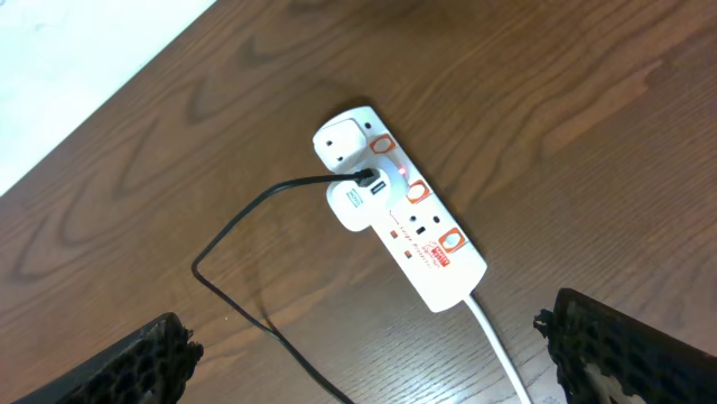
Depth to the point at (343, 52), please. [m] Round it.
approx. 0.37 m
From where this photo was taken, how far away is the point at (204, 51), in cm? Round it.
approx. 41 cm
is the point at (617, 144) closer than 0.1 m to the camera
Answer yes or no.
no
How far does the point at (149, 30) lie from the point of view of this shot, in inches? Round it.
approx. 16 in
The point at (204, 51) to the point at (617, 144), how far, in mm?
approx. 431 mm
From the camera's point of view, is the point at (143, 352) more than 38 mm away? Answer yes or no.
yes
